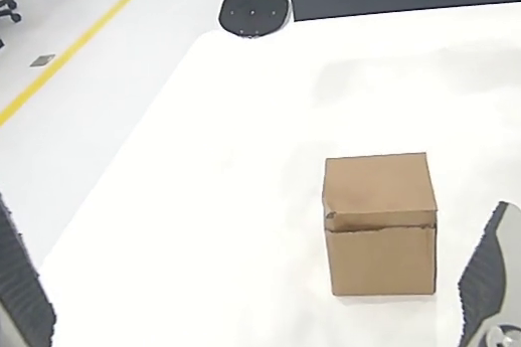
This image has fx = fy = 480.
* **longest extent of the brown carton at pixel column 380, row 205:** 11.2 centimeters
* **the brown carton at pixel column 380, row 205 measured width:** 7.7 centimeters
